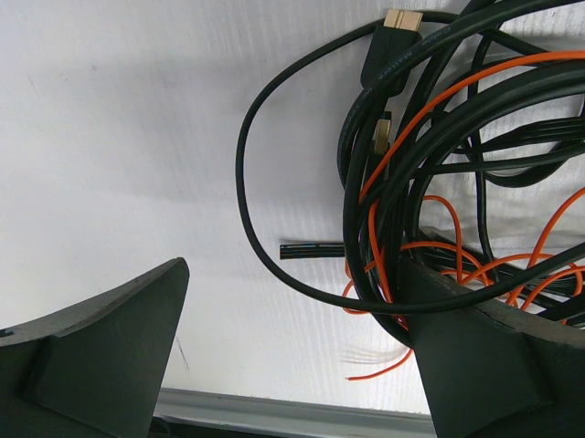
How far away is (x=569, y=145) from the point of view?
123 millimetres

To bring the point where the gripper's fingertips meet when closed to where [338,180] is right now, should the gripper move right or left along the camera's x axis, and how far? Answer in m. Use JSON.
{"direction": "right", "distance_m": 0.021}

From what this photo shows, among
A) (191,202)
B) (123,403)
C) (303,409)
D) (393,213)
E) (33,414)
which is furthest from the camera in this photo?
(303,409)

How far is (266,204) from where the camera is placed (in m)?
0.170

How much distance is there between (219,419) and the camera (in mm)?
270

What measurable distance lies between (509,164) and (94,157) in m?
0.179

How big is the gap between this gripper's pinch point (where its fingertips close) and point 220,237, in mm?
53

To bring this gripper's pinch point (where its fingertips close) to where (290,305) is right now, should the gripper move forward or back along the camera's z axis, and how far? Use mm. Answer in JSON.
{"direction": "forward", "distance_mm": 54}

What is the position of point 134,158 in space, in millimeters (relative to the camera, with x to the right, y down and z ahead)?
(-76, -32, 170)

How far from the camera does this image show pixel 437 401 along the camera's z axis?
0.109m

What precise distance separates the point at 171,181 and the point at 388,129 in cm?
10.6

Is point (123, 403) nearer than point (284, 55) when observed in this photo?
Yes

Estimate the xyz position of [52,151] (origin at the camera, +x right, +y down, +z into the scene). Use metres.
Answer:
(-0.121, -0.036, 0.178)

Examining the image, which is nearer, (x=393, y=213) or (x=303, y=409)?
(x=393, y=213)

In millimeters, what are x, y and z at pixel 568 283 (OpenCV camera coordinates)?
(116, 25, 151)

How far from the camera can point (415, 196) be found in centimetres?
13.1

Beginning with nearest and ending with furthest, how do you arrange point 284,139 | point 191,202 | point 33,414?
1. point 33,414
2. point 284,139
3. point 191,202

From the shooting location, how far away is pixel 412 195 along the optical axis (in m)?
0.132

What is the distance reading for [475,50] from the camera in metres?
0.116

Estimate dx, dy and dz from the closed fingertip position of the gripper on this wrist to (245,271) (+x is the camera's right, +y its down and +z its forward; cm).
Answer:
(-2.5, 0.8, 4.6)

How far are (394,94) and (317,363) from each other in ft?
0.566

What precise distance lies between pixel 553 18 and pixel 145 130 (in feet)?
0.521

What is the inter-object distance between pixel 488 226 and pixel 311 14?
112mm

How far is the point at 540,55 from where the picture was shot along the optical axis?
0.100 m

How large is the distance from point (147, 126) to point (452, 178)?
0.133 meters

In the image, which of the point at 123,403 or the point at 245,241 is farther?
the point at 245,241

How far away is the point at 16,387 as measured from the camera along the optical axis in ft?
0.198
